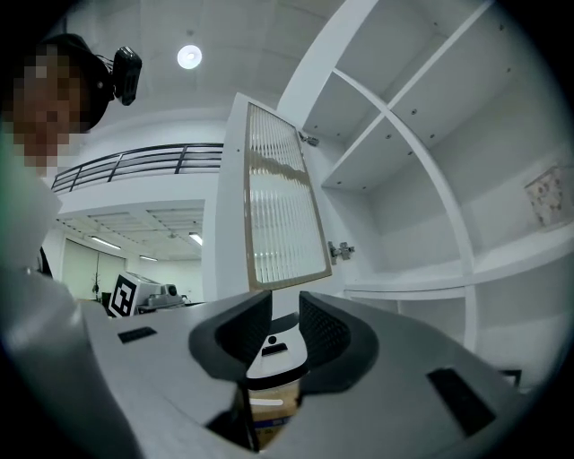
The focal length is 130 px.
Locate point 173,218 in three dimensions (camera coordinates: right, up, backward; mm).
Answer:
(-2359, 155, -2343)

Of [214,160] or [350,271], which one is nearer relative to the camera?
[350,271]

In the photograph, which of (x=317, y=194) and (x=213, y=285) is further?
(x=213, y=285)

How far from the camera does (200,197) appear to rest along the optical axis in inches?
65.37

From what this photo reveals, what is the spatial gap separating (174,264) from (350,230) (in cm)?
605.4

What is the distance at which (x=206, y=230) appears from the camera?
153.6cm

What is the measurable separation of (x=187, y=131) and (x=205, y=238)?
2618mm

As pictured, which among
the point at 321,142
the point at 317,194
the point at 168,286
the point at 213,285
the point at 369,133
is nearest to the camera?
the point at 168,286

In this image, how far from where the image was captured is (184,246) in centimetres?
370.8

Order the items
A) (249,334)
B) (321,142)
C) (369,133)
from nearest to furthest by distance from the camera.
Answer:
(249,334) < (369,133) < (321,142)

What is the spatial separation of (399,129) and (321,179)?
27.8 centimetres

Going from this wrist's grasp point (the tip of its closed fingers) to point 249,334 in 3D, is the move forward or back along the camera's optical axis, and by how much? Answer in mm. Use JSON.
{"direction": "back", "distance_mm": 36}

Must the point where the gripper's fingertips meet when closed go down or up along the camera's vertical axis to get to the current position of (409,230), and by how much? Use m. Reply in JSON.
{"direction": "up", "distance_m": 0.037}

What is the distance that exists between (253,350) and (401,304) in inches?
21.09

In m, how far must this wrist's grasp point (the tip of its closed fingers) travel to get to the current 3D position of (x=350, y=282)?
0.30

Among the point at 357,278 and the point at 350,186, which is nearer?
the point at 357,278

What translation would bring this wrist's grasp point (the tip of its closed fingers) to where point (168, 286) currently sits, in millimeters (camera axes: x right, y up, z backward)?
(-192, -49, -66)

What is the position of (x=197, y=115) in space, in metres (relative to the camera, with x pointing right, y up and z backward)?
(-2.040, 2.534, -2.252)

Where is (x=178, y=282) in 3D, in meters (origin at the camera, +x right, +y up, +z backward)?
(-4.023, -2.132, -4.054)

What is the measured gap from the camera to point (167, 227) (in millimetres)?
2614

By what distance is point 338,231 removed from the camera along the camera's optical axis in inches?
15.03

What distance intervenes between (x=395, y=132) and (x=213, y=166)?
104.38 inches

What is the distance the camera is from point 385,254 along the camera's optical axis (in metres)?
0.42

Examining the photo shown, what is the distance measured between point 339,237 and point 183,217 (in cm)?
306.4

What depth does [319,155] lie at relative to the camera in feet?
1.59

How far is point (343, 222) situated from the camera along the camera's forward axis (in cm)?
39.9

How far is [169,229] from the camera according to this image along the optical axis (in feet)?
8.83
